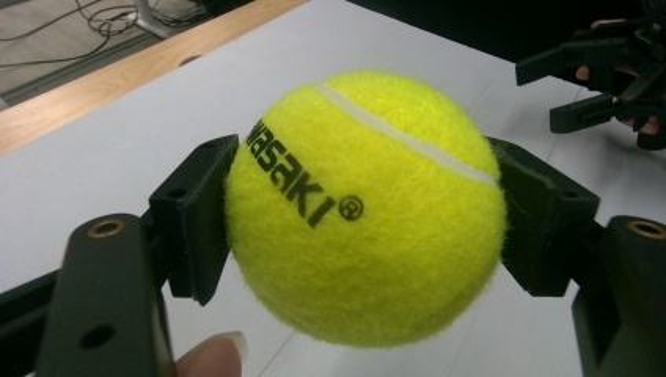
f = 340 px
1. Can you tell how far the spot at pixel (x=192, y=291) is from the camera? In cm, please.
About 7.8 cm
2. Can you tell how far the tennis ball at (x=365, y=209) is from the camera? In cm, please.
About 5.3 cm
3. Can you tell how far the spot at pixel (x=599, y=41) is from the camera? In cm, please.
About 31.2 cm
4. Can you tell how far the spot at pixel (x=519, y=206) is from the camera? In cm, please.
About 8.5 cm
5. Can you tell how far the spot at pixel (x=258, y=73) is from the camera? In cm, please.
About 40.2 cm
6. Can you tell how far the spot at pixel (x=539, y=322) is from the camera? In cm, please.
About 23.2 cm
